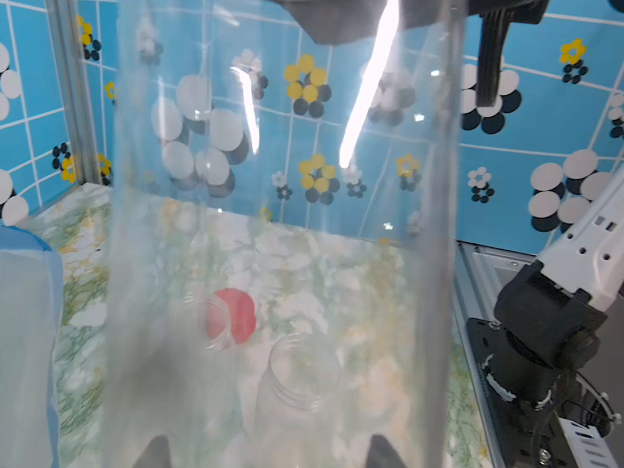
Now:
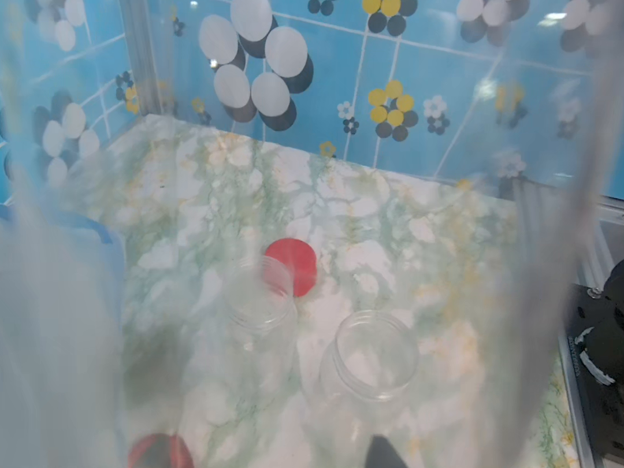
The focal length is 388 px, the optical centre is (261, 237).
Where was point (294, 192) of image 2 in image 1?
[234, 250]
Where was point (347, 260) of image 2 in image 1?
[284, 308]
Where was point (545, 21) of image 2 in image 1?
[424, 107]
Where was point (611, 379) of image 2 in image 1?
[513, 395]
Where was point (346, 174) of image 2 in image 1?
[281, 234]
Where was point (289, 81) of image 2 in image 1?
[228, 155]
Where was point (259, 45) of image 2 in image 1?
[201, 124]
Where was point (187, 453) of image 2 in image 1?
out of view
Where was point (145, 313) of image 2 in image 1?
[75, 371]
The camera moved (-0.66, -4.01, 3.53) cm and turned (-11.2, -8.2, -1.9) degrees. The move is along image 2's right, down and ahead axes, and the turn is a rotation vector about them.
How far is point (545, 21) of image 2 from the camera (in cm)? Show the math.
In image 1: (424, 107)
Lens distortion: small, but non-square pixels can throw off triangulation
Depth by eye ~ 51.0 cm
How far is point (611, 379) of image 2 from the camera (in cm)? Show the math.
In image 1: (513, 395)
Lens distortion: small, but non-square pixels can throw off triangulation
Depth by eye ~ 38.8 cm
